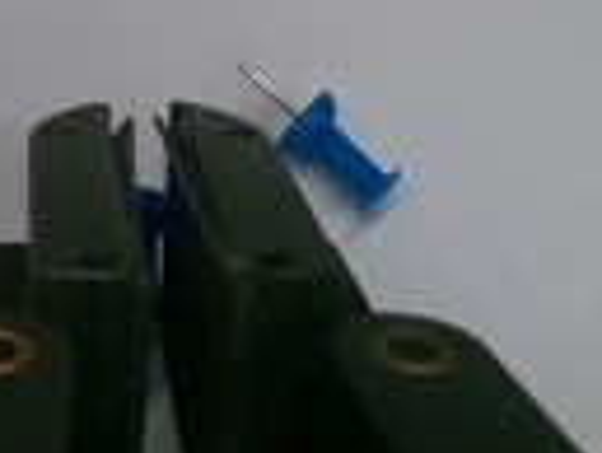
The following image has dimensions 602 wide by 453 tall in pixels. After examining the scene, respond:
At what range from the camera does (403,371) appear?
0.237 ft

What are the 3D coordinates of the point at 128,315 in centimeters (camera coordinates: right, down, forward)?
(-1.3, 0.7, 7.4)

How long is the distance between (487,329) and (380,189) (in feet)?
0.061

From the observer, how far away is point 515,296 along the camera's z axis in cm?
12.3

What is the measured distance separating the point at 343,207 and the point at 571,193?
0.028m

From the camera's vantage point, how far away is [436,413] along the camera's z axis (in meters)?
0.068

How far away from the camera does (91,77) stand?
121 millimetres

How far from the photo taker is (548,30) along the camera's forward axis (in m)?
0.142

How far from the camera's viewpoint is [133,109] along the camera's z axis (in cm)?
12.0

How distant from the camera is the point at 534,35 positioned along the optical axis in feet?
0.465

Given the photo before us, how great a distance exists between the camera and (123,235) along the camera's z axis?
0.078 meters

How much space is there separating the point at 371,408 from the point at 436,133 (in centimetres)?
6.7

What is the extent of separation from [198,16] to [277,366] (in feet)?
0.212

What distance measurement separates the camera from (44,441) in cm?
6.0

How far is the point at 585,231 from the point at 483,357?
0.059 metres

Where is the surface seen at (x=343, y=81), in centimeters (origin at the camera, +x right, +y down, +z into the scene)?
(0.5, -1.8, 13.0)

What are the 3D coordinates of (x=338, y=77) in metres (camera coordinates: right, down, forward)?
(0.004, -0.019, 0.130)
